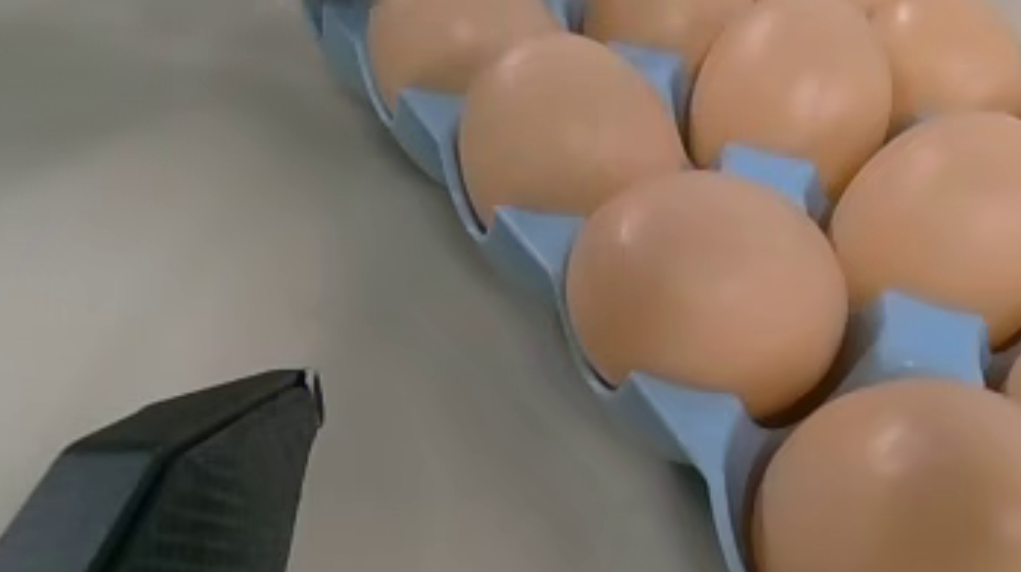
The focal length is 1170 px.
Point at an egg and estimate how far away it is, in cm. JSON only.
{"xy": [699, 274], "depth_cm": 17.9}
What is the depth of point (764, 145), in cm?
23.0
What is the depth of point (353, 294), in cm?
23.2
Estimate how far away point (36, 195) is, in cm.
24.4
